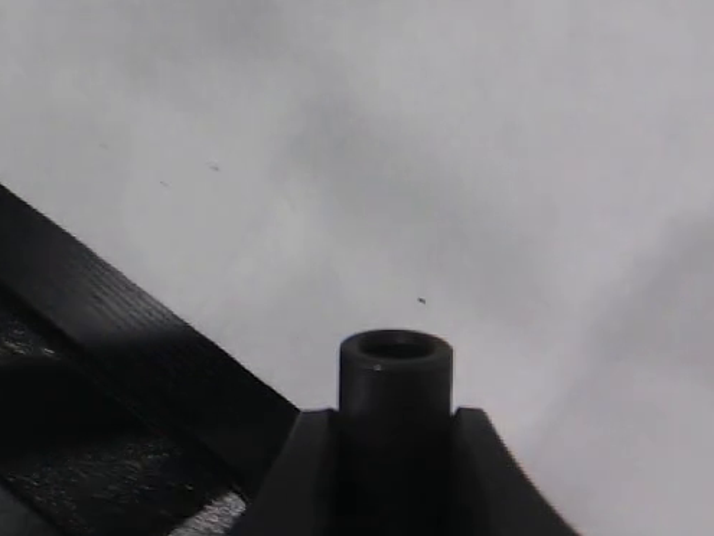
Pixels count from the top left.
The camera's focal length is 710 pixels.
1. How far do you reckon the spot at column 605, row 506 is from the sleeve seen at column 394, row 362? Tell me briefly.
Roughly 214mm in a straight line.
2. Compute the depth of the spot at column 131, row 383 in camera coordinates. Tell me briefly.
Roughly 309mm.
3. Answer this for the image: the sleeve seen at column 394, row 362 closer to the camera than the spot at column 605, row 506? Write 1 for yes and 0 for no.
1
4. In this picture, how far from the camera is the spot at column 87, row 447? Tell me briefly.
307mm from the camera.
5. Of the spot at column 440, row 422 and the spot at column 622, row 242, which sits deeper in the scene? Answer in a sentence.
The spot at column 622, row 242 is the farther one.
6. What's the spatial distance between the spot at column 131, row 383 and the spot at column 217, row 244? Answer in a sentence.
The distance is about 70mm.
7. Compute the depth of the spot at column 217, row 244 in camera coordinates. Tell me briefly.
Looks like 301mm.
